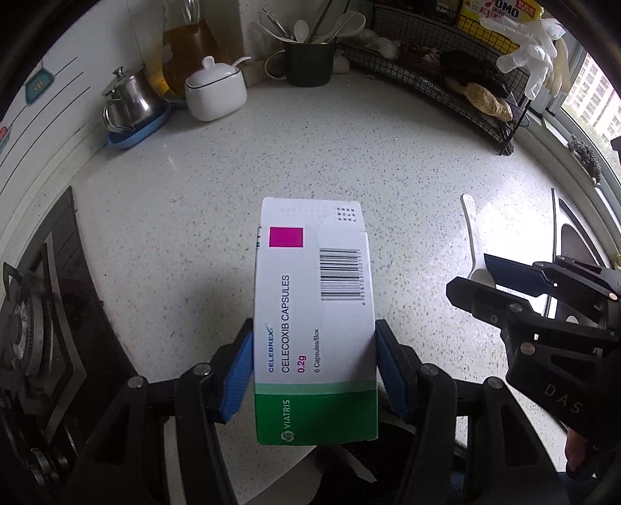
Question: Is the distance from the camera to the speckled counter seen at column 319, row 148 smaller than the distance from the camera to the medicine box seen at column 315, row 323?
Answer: no

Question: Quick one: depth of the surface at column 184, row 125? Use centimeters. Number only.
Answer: 30.0

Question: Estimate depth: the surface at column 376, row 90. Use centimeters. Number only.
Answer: 35.4

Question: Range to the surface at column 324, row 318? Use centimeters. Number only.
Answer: 10.1

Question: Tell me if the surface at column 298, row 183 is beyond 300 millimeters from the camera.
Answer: no

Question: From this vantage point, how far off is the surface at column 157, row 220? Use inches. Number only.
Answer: 8.7

